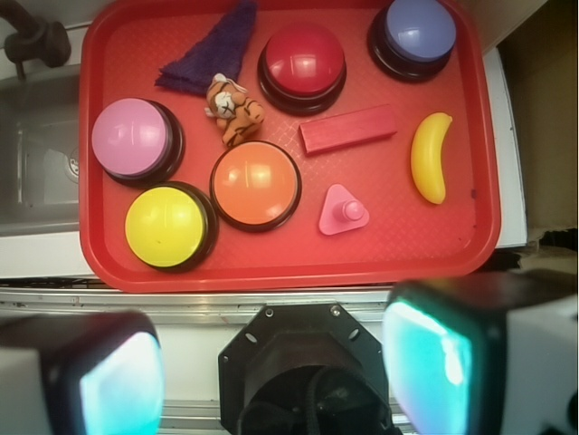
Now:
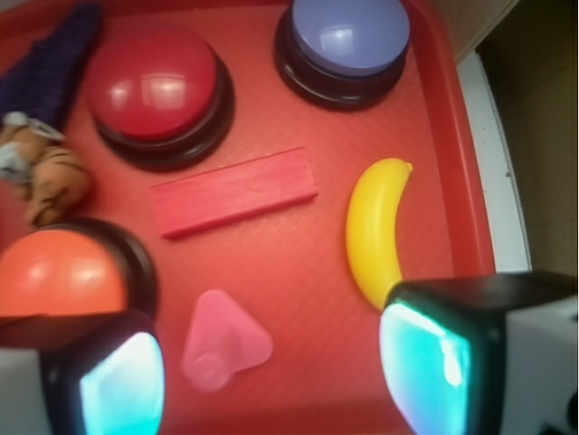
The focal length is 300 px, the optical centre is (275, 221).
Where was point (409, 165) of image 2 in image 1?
[450, 118]
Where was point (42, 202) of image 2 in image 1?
[236, 129]
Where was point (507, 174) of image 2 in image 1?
[511, 128]
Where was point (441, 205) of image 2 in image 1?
[467, 144]
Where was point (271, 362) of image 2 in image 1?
[365, 230]
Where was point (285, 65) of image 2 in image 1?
[376, 50]
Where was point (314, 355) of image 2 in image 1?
[389, 227]
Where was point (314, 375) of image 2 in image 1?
[389, 239]
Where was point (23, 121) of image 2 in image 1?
[226, 80]
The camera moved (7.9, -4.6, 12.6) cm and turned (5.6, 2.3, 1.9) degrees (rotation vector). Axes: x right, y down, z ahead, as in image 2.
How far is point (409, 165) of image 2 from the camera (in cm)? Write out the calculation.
In image 1: (450, 118)
Lens distortion: too large to triangulate
Depth ≈ 18.4 cm
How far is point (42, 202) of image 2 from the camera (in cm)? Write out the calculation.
In image 1: (236, 129)
Lens distortion: too large to triangulate
Depth ≈ 15.6 cm
